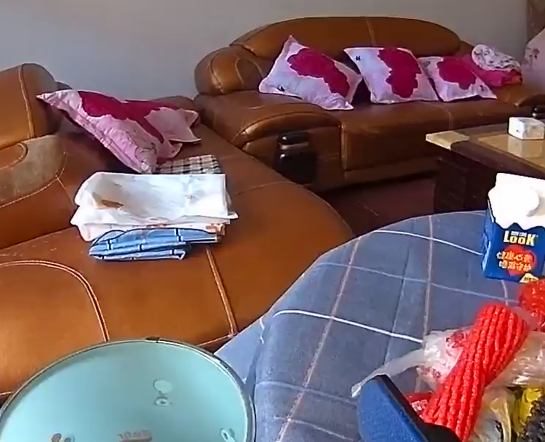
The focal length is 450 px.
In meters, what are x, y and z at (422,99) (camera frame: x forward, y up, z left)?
(2.430, 0.696, -0.883)

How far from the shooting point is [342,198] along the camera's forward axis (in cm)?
214.3

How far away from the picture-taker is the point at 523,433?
220mm

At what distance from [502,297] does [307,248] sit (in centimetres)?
60.4

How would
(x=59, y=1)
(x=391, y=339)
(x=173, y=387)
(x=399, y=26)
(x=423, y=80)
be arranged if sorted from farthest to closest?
(x=399, y=26) > (x=423, y=80) > (x=59, y=1) > (x=173, y=387) > (x=391, y=339)

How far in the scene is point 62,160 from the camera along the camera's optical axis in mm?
1165

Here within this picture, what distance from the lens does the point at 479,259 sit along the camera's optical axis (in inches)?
19.67

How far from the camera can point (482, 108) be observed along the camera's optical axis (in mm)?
2382

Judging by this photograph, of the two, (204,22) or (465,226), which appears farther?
(204,22)

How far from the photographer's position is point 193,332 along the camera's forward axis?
85.4 centimetres

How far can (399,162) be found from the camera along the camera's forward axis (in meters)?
2.219

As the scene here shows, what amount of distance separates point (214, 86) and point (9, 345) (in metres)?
1.908

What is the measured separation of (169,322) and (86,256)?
27.0 centimetres

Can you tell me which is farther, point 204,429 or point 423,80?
point 423,80

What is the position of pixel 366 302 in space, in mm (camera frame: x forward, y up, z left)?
(427, -76, -93)

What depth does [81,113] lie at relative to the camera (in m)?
1.369

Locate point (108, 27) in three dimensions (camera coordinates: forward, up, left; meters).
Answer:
(2.289, 1.130, 0.883)

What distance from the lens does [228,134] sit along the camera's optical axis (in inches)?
78.42

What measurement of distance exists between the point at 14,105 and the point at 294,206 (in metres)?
0.953

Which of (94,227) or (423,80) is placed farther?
(423,80)

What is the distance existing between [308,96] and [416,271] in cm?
186.0

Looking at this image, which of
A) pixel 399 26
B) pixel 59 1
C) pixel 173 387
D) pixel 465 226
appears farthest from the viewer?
pixel 399 26

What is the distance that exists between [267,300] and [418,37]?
8.318 ft
